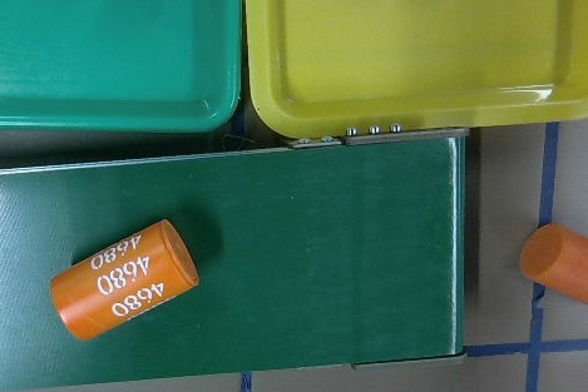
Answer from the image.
| the orange cylinder at pixel <144, 269> span (inches) | 3.5 |
| the orange cylinder at pixel <144, 269> span across (inches) | 1.8 |
| the orange cylinder at pixel <144, 269> z distance from camera (inches) | 13.8 |
